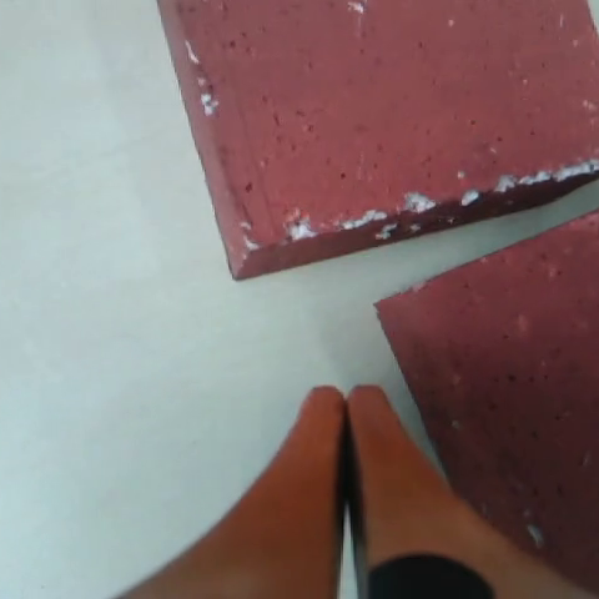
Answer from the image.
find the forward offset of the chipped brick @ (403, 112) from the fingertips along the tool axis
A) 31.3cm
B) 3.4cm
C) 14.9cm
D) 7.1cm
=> D)
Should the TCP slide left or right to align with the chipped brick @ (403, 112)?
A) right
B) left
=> A)
